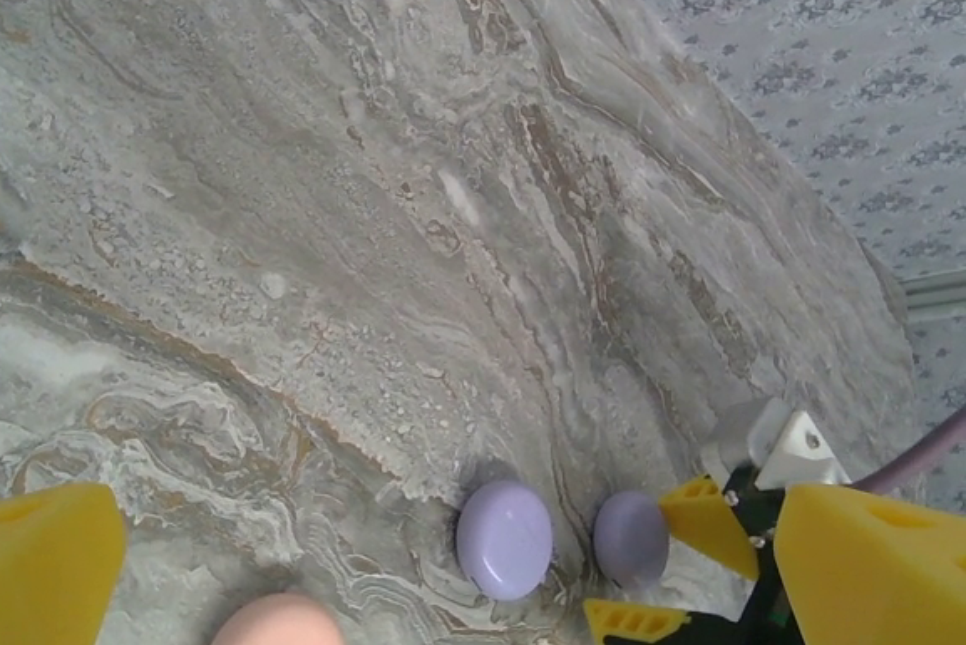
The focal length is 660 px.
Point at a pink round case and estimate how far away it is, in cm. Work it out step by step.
Pixel: (275, 639)
Edges: (218, 633), (340, 633)
Size in the image = 340 − 218 = 122 px
Real size ≈ 4.1 cm
Depth = focal length × real size ÷ size in the image = 660 × 4.1 ÷ 122 = 22.2 cm
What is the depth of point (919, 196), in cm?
67.6
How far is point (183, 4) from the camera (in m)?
0.258
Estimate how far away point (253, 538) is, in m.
0.232
